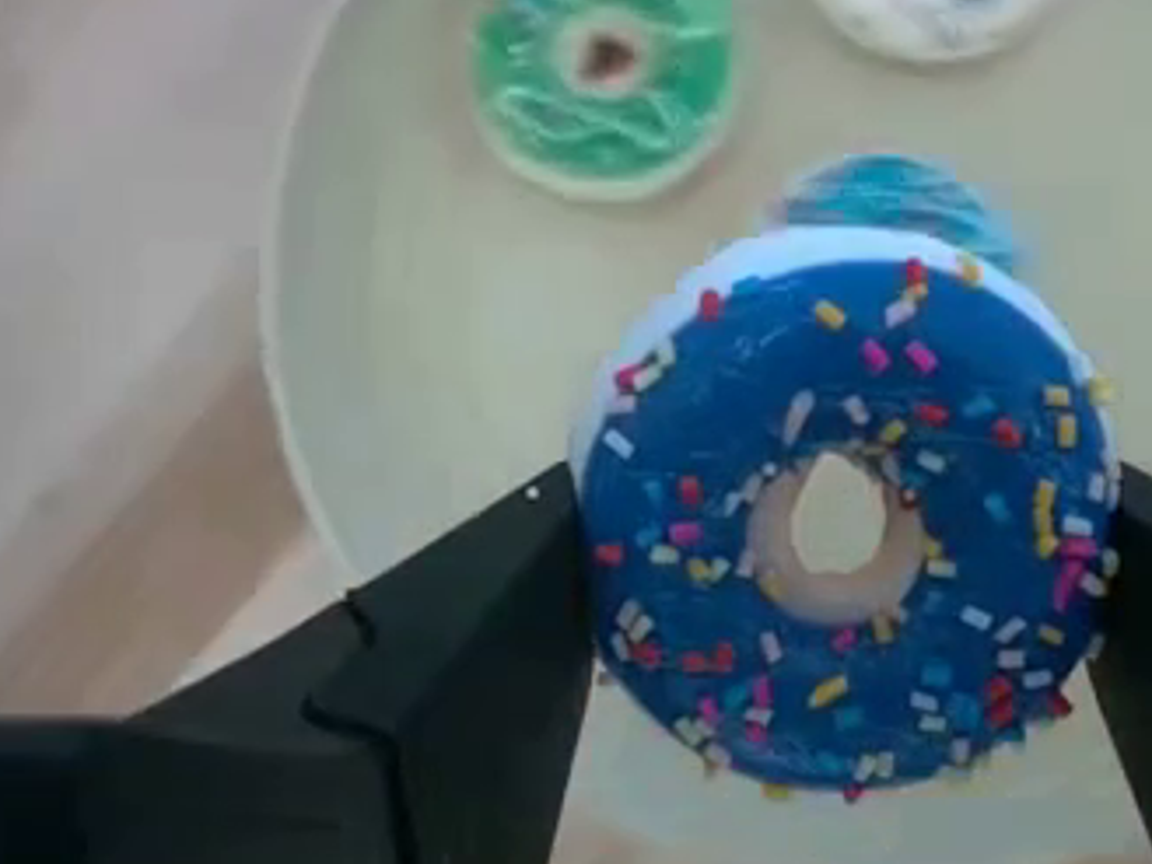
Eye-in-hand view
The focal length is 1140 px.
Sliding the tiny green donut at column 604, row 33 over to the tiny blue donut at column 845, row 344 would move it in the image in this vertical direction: down.
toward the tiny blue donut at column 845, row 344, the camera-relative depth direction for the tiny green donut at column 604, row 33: closer
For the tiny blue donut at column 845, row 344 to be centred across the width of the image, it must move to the left.
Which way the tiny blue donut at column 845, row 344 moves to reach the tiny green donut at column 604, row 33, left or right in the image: left.
